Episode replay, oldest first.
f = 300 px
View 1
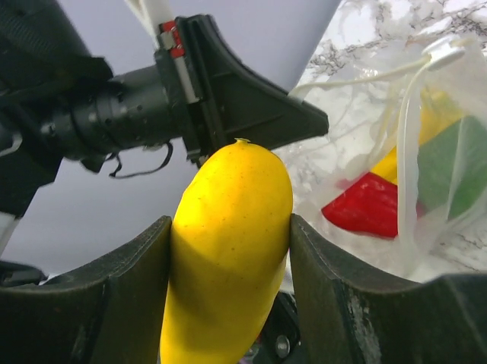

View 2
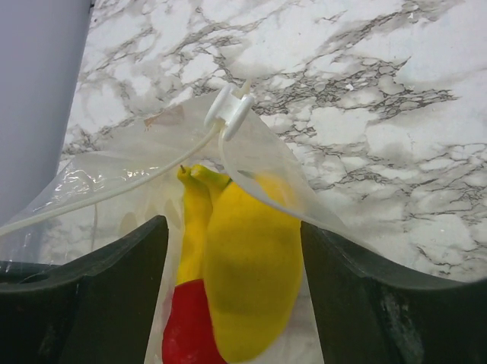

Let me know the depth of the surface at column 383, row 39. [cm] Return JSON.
{"value_cm": 29}

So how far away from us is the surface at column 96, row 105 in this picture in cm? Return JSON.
{"value_cm": 48}

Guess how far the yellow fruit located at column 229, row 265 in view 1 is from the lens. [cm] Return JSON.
{"value_cm": 12}

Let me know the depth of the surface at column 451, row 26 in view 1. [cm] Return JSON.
{"value_cm": 38}

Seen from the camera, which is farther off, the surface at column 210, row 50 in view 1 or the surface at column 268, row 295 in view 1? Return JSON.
{"value": "surface at column 210, row 50 in view 1"}

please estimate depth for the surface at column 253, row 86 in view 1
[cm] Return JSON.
{"value_cm": 20}

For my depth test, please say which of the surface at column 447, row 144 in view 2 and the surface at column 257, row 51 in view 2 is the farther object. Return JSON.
{"value": "surface at column 257, row 51 in view 2"}

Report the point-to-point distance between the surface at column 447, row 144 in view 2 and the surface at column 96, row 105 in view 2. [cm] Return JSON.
{"value_cm": 48}

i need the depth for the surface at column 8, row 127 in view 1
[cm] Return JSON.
{"value_cm": 20}

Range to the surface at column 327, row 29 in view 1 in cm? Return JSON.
{"value_cm": 60}

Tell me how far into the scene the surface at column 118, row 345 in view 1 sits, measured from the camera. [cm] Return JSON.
{"value_cm": 7}

